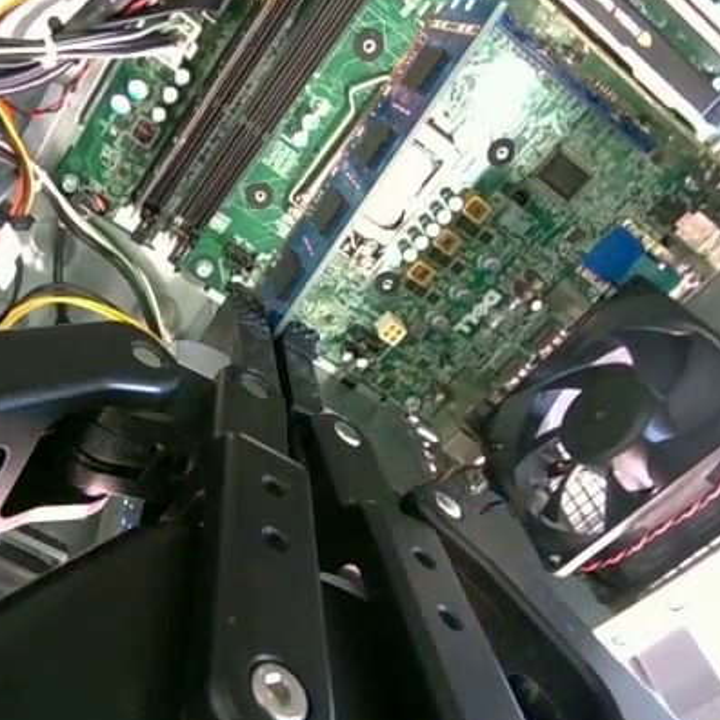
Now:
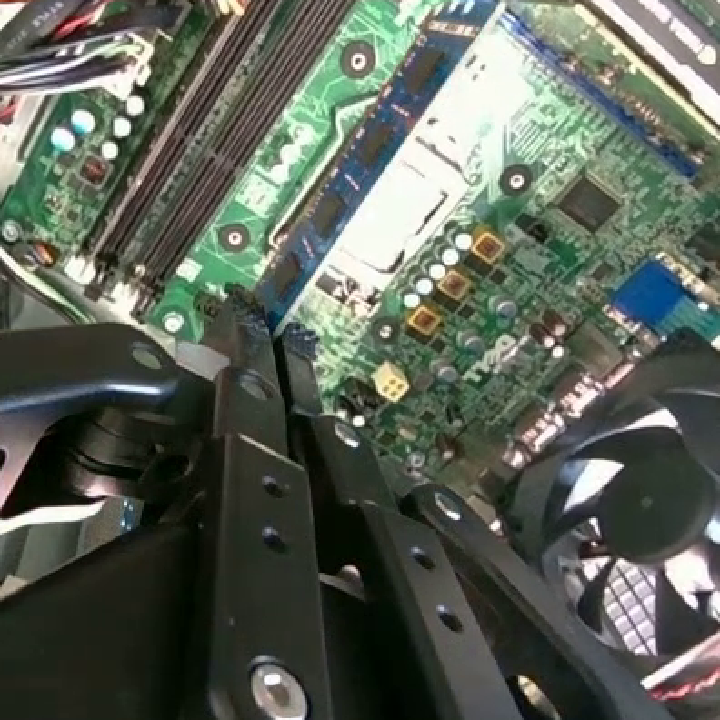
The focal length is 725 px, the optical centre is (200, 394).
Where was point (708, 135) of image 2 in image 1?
[649, 106]
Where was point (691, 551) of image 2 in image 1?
[632, 449]
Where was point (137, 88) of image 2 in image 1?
[185, 61]
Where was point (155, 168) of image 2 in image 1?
[196, 130]
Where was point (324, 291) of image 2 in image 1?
[335, 246]
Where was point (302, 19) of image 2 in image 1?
[324, 8]
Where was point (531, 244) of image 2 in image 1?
[514, 209]
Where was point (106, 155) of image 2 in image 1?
[155, 118]
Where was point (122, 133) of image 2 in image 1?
[170, 100]
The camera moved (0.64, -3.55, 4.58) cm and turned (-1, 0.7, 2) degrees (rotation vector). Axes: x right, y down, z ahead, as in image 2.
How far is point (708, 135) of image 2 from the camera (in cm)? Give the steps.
In image 1: (649, 106)
Lens distortion: too large to triangulate
Depth ~ 18.9 cm
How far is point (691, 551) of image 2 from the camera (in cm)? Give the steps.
In image 1: (632, 449)
Lens distortion: too large to triangulate
Depth ~ 20.7 cm
